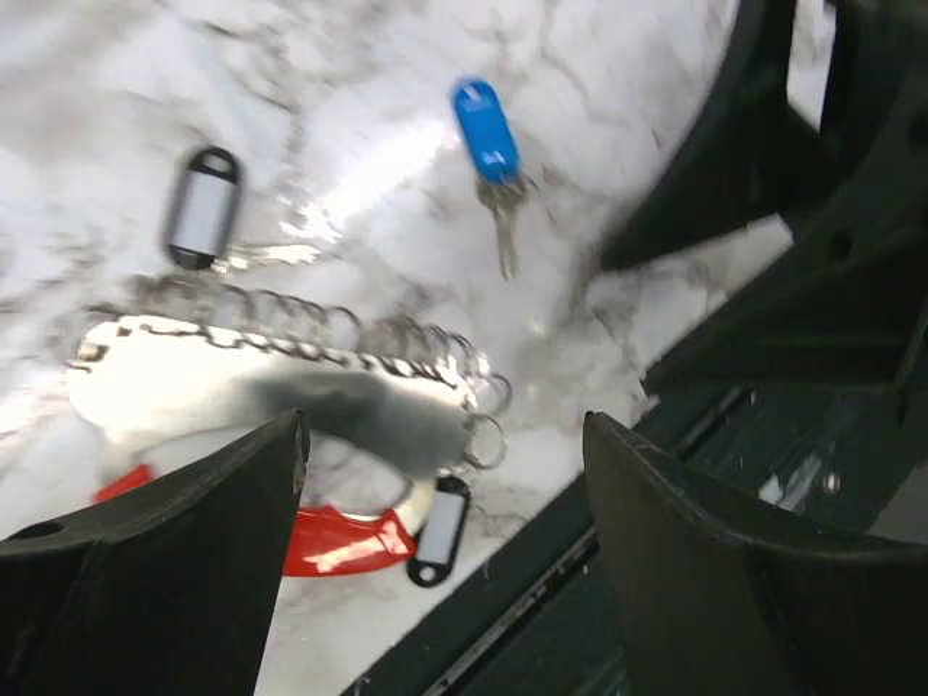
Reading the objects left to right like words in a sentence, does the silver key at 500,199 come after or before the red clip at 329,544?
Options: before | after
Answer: after
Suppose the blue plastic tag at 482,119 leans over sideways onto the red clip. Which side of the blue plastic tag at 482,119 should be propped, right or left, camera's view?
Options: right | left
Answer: left
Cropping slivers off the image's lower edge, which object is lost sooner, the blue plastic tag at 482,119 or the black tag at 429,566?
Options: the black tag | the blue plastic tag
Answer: the black tag
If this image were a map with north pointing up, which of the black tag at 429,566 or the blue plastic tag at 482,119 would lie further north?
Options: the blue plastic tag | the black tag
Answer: the blue plastic tag
